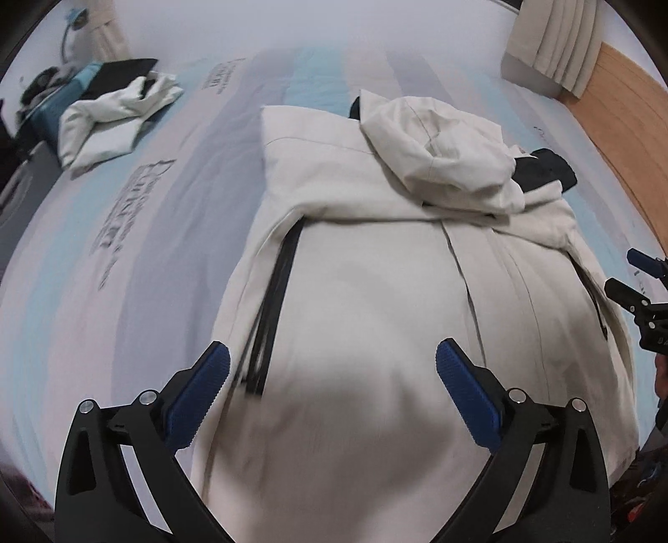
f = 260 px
Let me know whether the spot at (110, 322) is farther from the camera than 13 cm. -> yes
What's the depth of the spot at (143, 378) in this frame? -> 17.5 cm
How far is the spot at (219, 379) from me, looking through this camera? -> 9.7 cm
